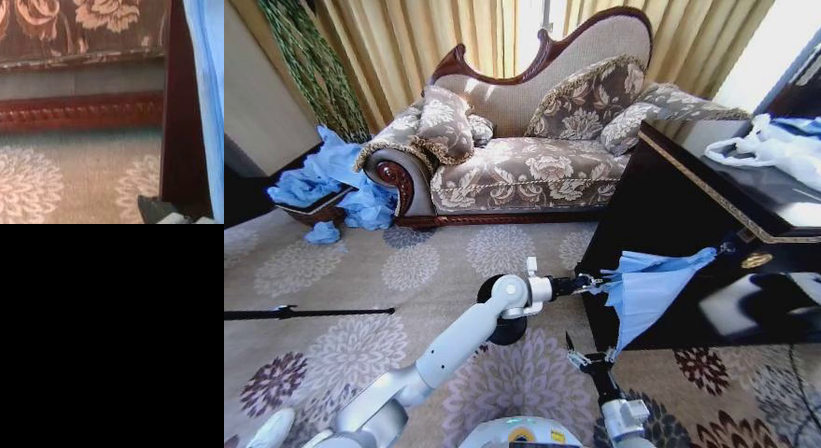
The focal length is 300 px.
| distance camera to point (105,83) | 100.7 cm. |
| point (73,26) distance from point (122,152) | 37.8 cm. |
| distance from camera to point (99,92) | 101.9 cm. |
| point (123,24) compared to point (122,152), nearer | Point (123,24). |
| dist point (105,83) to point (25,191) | 37.2 cm. |
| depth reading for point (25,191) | 87.5 cm. |
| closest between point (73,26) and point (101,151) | Point (73,26). |
